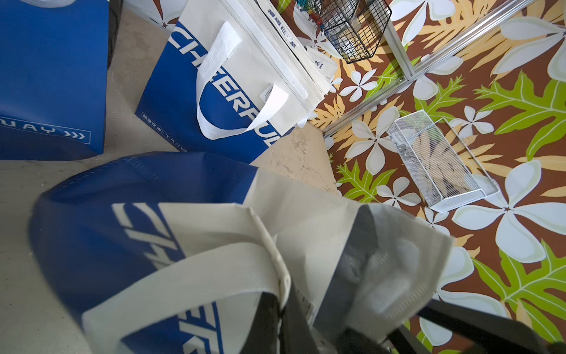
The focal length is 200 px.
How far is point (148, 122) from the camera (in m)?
0.356
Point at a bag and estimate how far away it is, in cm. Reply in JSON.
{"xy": [227, 117], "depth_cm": 31.2}
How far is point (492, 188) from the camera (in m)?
0.535
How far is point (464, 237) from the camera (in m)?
0.557
